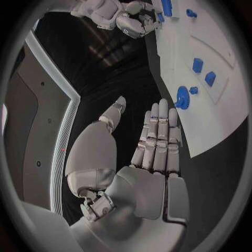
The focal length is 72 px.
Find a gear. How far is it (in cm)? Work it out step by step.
Position in the image: (182, 97)
Edges: (182, 86), (182, 109)
Span in pixels = 109 - 86 = 23 px
Physical span ≈ 5.7 cm
Depth = focal length * physical span / span in pixels = 72 * 5.7 / 23 = 17.8 cm
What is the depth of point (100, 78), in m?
1.081
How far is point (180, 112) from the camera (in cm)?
21.6
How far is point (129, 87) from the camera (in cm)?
85.9
